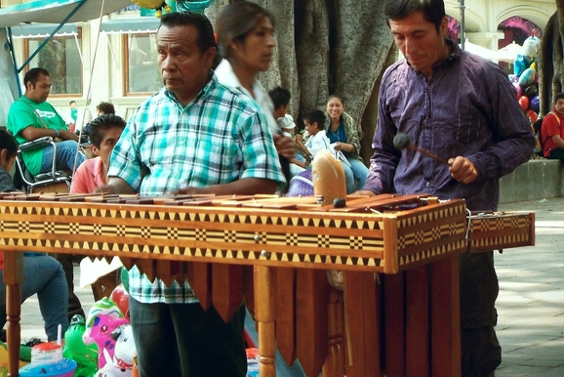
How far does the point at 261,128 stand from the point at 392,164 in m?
0.56

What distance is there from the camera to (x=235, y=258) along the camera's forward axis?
145 inches

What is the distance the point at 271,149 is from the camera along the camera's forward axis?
14.5 ft

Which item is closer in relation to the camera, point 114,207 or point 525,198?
point 114,207

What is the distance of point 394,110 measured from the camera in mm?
4503

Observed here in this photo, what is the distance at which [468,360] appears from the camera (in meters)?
4.17

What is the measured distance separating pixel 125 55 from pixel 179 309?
2864 centimetres

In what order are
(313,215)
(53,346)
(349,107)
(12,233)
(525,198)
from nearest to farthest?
1. (313,215)
2. (12,233)
3. (53,346)
4. (349,107)
5. (525,198)

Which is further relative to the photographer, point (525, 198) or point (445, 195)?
point (525, 198)

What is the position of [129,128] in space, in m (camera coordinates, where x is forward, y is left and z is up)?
(4.52, 0.62, 0.24)

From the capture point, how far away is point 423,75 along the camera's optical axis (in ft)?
14.5

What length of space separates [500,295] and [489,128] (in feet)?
15.7

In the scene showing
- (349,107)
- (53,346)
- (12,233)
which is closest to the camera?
(12,233)

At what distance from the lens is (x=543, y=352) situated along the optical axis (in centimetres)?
703

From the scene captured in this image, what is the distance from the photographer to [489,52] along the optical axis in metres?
33.3

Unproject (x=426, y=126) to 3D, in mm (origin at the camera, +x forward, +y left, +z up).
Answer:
(4367, -567, 243)

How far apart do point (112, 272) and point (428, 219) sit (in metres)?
4.00

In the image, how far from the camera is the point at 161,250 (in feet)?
12.5

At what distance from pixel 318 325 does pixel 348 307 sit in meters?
0.13

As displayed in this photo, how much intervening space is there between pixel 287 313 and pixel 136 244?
0.58m

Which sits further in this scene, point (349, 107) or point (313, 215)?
point (349, 107)

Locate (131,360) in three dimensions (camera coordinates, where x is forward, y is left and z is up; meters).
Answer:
(5.92, 0.80, -0.91)

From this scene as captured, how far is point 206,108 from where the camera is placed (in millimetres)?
4402
